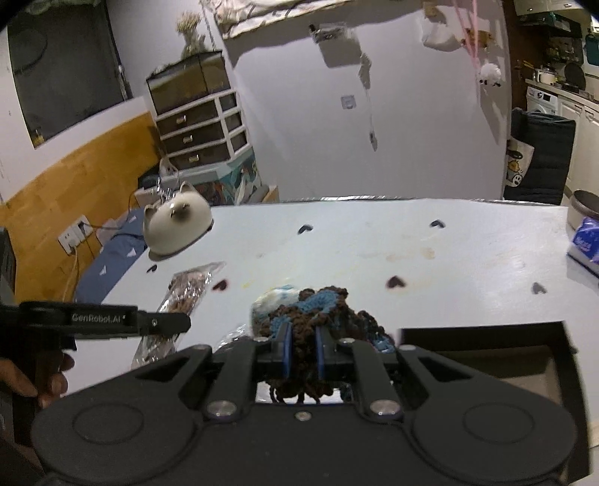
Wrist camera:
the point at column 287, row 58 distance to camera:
0.922m
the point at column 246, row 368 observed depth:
0.072m
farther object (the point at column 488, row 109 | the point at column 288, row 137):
the point at column 288, row 137
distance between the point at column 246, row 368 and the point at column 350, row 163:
1.210m
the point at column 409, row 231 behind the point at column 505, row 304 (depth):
0.170m
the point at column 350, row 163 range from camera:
1.171m
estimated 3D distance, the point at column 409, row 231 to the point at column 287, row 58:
0.925m
